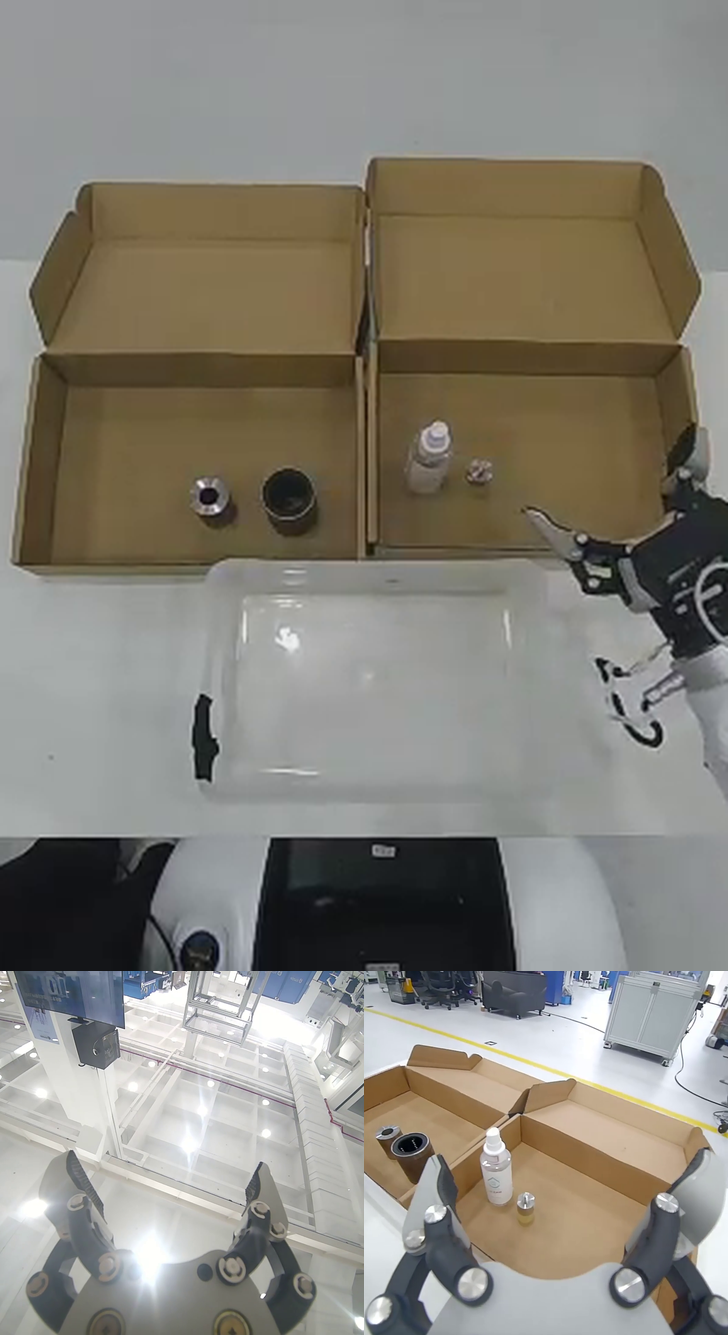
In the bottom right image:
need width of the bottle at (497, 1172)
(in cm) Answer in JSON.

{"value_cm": 3.9}

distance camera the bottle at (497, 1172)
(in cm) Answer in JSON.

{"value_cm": 27.9}

